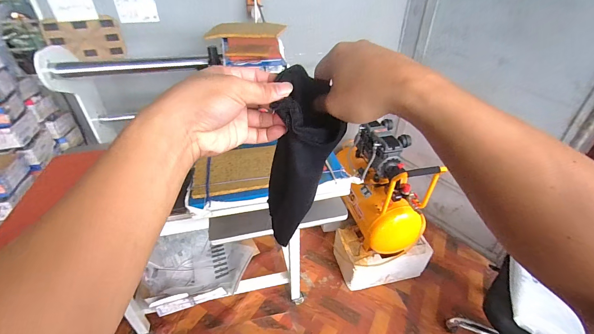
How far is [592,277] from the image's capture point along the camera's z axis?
18.6 cm

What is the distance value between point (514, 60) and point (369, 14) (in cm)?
80.1

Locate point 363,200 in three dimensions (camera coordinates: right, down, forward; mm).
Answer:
(362, 183, 1514)

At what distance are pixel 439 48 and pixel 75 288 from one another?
1.75m

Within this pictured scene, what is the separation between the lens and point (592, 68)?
1.06 metres

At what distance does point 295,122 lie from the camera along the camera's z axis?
0.28 m

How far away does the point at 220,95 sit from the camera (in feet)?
0.77

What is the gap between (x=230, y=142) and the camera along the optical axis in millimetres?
283

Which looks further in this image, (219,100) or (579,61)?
(579,61)

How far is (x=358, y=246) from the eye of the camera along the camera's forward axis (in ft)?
5.17

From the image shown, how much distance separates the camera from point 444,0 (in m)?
1.38

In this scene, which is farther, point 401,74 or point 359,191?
point 359,191

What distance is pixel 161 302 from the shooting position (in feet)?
3.83

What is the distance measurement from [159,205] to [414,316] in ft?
5.67

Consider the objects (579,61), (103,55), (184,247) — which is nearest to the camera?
(579,61)

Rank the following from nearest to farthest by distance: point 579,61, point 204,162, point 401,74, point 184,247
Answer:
1. point 401,74
2. point 204,162
3. point 579,61
4. point 184,247

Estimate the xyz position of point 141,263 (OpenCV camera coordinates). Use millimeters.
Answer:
(-119, 74, 212)

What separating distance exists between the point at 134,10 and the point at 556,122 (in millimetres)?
1894

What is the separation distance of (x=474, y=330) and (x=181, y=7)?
2.12 m

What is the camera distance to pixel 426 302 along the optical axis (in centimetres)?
157.6

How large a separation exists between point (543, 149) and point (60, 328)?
330 millimetres

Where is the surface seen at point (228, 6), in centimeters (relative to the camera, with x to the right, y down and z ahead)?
(-34.0, -79.3, 137.1)

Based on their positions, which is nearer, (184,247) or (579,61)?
(579,61)
